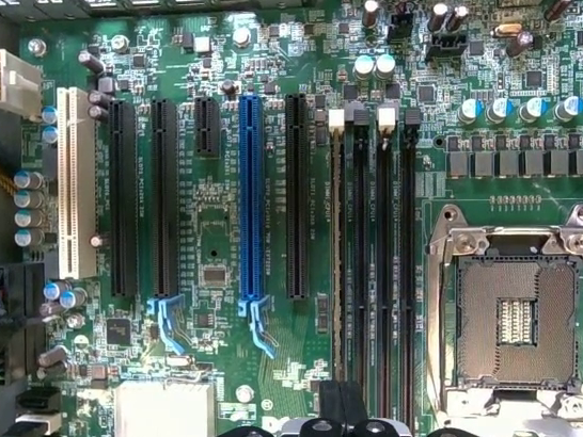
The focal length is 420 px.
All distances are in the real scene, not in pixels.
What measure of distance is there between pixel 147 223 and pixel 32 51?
10.0 cm

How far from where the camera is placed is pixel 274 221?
7.65 inches

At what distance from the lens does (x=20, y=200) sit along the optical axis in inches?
7.86

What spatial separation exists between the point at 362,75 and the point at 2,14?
0.172 metres

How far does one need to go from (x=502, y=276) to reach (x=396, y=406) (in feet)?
0.245

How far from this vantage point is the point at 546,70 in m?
0.181

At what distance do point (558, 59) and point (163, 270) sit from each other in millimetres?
198

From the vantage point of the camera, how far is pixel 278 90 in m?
0.196

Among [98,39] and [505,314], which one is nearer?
[505,314]

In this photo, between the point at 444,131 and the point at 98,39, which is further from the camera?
the point at 98,39

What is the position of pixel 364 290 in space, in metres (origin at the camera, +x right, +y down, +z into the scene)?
(0.033, 0.032, 0.186)

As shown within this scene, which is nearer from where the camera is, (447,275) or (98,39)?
(447,275)

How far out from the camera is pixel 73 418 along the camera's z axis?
20.4 cm

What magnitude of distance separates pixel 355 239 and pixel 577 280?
0.320 ft

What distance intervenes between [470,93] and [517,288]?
0.088 metres

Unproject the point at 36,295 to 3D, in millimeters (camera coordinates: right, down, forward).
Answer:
(-120, 37, 200)

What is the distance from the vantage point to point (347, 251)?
0.188 m

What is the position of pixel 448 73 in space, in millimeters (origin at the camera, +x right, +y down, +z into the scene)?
(70, -65, 186)

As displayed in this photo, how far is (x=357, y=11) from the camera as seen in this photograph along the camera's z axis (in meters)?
0.192

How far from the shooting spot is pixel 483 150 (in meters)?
0.184

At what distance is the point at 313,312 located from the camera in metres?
0.191
